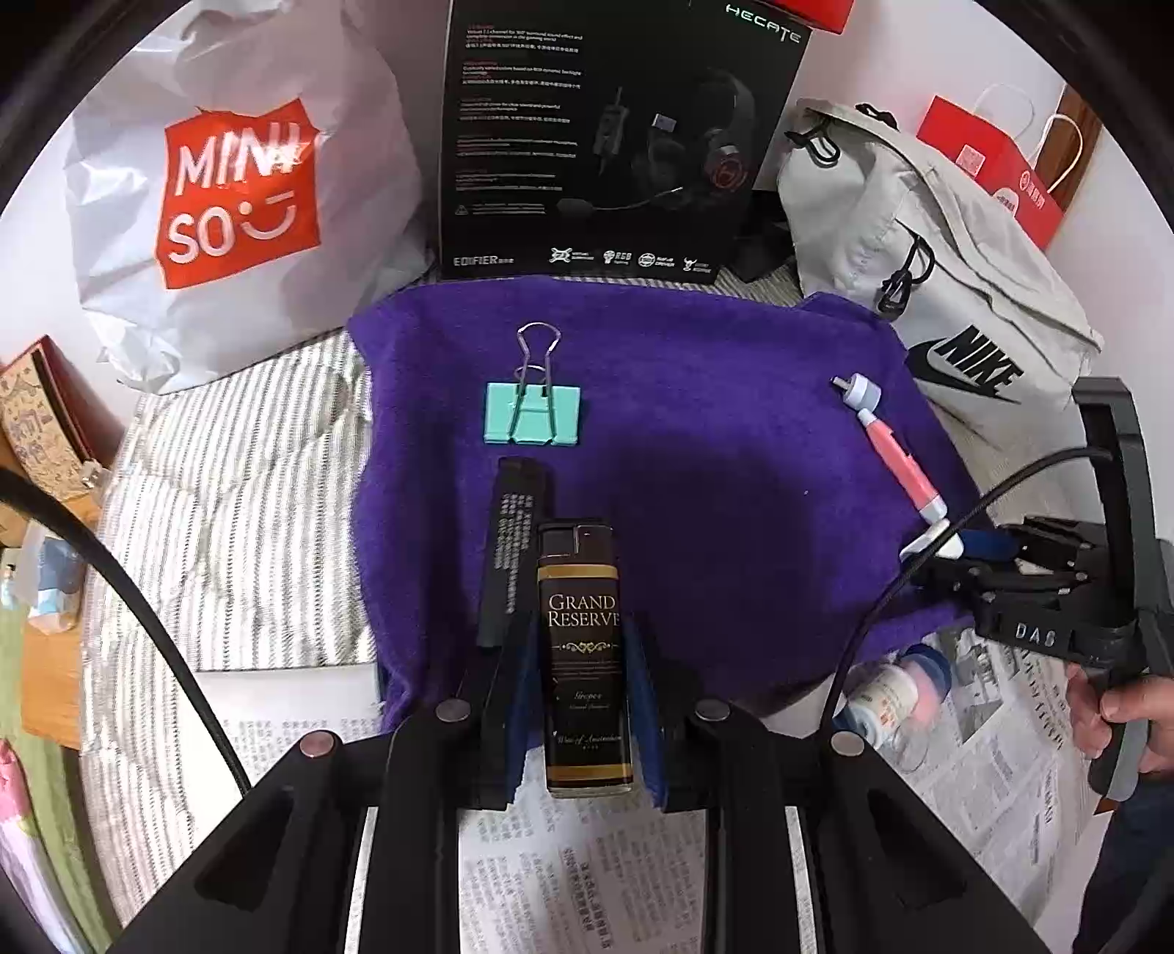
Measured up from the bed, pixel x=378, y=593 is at 1.5 inches.
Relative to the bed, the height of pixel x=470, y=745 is 3.3 inches.
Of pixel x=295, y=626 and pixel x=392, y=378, pixel x=392, y=378 is higher.
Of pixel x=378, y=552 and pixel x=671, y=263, pixel x=671, y=263 is lower.
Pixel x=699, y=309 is 1.3 inches above the bed.
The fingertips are 1.6 inches off the bed.
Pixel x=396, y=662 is 1.7 inches above the bed.
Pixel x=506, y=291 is 1.4 inches above the bed.
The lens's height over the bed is 6.7 inches.
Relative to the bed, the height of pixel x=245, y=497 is 0.0 inches.
